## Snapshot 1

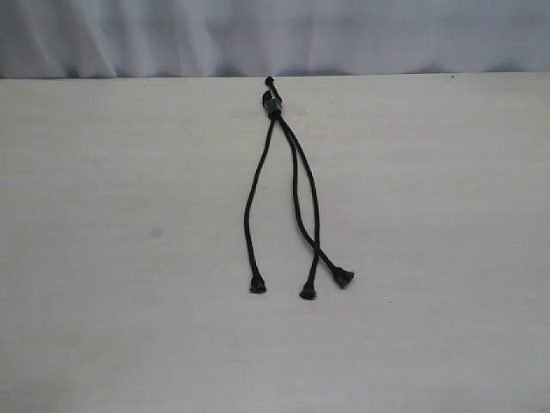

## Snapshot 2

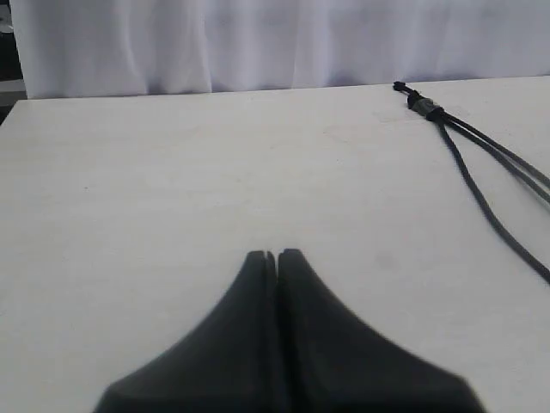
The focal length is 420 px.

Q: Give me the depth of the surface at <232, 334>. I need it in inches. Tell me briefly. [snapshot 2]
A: Maybe 2.9 in.
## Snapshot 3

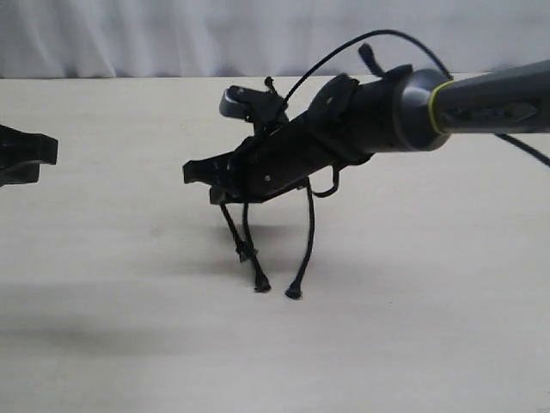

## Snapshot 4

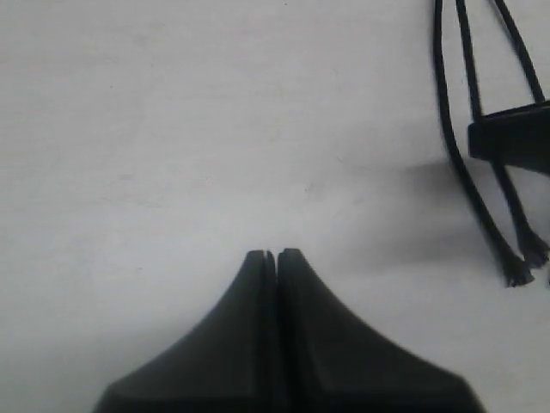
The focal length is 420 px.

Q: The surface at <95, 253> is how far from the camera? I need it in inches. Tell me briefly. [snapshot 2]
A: Somewhere near 14.6 in.
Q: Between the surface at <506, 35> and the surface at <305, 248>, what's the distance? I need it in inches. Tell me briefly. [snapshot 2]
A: 22.2 in
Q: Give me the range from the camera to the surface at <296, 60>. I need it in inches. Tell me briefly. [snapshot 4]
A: 14.0 in, roughly.
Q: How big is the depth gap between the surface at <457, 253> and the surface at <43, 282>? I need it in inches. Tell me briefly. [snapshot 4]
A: Something like 2.1 in.
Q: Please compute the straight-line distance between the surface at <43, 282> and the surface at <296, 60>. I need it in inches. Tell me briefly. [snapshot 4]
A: approx 9.8 in
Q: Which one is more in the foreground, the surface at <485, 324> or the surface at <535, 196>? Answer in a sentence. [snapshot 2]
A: Pretty sure it's the surface at <485, 324>.
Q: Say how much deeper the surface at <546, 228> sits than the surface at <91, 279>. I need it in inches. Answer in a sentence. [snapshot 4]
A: The surface at <546, 228> is farther by 2.7 in.
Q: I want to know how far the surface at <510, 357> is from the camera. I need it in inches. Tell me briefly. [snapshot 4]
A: About 12.5 in from the camera.
